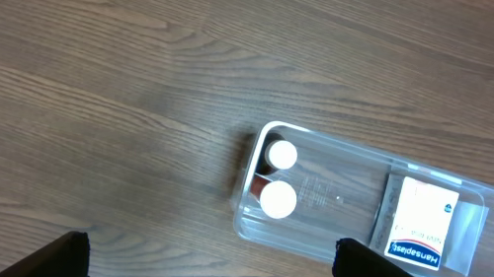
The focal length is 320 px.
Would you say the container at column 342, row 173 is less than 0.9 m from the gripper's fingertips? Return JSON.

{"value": true}

